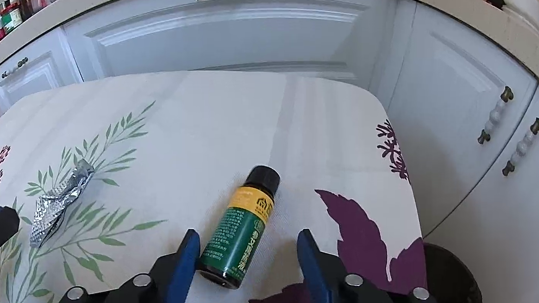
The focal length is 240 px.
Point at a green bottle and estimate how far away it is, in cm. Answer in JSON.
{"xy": [228, 253], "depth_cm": 10.3}
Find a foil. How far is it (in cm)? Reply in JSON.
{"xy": [52, 204], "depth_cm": 13.7}
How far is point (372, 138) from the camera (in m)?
0.180
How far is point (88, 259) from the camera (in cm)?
12.0
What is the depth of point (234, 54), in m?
0.481
